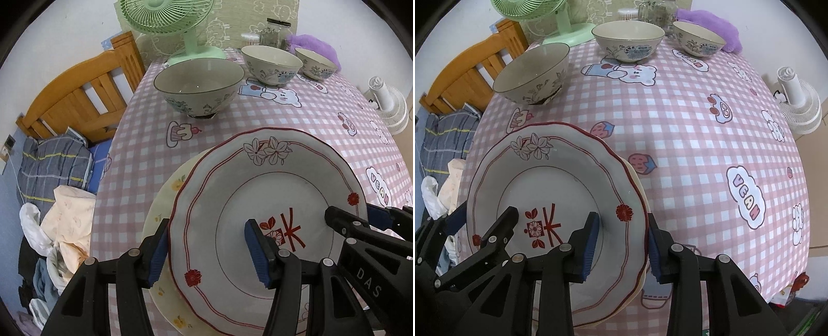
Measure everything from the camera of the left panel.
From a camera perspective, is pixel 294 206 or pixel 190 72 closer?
pixel 294 206

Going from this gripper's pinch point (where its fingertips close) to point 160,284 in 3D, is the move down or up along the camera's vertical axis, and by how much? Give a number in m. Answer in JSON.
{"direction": "down", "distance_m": 0.047}

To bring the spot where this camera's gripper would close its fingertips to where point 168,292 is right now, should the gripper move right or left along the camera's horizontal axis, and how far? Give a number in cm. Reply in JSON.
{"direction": "left", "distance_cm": 3.1}

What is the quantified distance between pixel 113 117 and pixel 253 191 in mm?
738

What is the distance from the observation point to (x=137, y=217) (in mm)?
172

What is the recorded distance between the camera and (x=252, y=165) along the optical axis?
128 millimetres

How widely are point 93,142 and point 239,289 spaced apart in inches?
37.55

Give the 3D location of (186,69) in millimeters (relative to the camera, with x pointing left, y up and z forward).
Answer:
(34, 181, 211)

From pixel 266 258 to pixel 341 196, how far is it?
0.101 m

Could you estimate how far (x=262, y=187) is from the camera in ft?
0.433

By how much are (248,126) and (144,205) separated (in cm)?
17.9

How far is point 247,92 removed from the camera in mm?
261

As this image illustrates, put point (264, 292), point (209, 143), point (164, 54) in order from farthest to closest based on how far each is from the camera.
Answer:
point (164, 54), point (209, 143), point (264, 292)

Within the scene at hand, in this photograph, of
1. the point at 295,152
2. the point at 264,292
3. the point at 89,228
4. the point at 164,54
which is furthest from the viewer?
the point at 164,54

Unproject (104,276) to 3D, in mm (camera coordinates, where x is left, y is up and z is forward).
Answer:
(55, -51, 60)

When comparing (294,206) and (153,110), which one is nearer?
(294,206)

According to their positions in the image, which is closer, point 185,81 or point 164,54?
point 185,81

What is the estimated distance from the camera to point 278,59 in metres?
0.248

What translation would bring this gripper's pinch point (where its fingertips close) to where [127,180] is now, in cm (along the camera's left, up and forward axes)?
(10.9, 3.5, 6.5)

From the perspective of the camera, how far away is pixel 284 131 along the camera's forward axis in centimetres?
12.0

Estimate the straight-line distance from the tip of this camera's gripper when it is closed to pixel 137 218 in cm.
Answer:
9.3

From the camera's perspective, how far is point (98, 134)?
673 mm

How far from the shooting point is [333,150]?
0.110 metres

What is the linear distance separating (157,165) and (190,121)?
0.088 m

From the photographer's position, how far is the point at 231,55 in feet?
1.192

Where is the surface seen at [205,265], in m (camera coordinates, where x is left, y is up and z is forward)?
(0.002, -0.061, 0.103)

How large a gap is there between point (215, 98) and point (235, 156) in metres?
0.089
